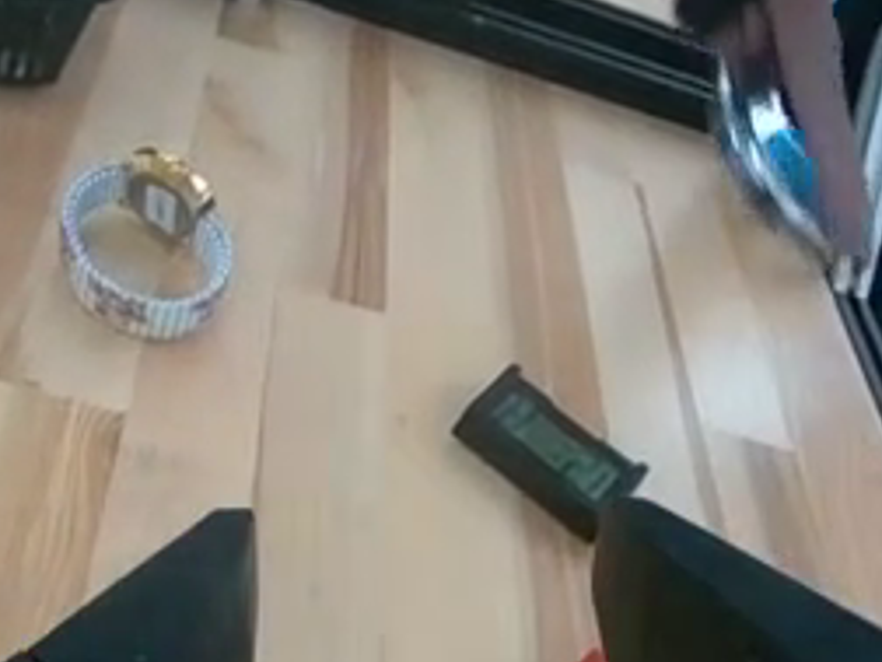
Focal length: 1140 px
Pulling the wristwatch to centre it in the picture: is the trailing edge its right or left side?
left
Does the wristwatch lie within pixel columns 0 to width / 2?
yes
